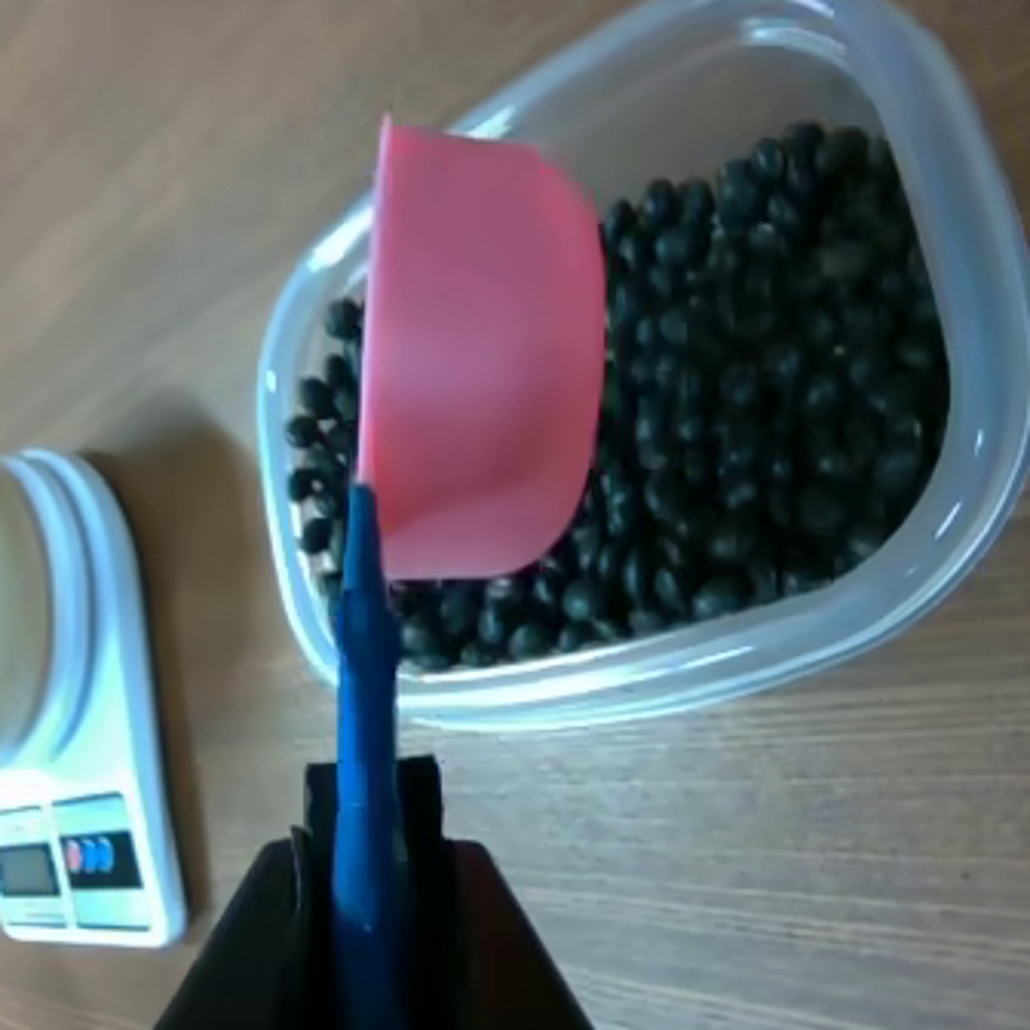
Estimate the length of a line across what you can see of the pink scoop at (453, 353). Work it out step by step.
Physical span ≈ 3.4 cm
Edges: (366, 348), (602, 362)
Apparent span = sqrt((602 - 366)^2 + (362 - 348)^2) = 236 px
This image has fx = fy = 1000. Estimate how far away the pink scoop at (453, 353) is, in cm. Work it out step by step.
Distance = focal length * physical span / apparent span = 1000 * 3.4 / 236 = 14.4 cm
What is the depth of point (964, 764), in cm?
20.0
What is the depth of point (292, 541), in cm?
23.9
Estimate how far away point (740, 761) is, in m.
0.233
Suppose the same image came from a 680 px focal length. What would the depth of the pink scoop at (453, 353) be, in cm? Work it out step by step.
Distance = focal length * physical span / apparent span = 680 * 3.4 / 236 = 9.8 cm
